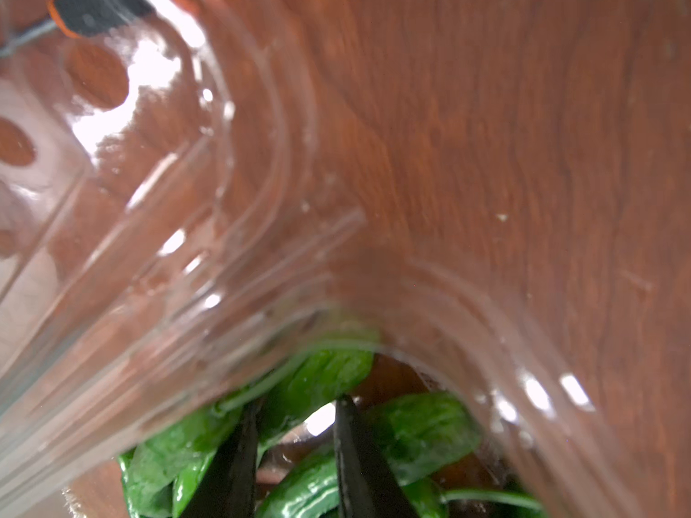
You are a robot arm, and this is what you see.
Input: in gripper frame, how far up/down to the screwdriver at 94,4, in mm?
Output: Move 106 mm up.
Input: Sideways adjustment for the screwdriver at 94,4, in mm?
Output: My estimate is 62 mm to the left.
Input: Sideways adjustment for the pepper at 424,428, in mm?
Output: My estimate is 34 mm to the right.
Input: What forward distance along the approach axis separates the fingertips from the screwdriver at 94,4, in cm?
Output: The screwdriver at 94,4 is 4.5 cm ahead.
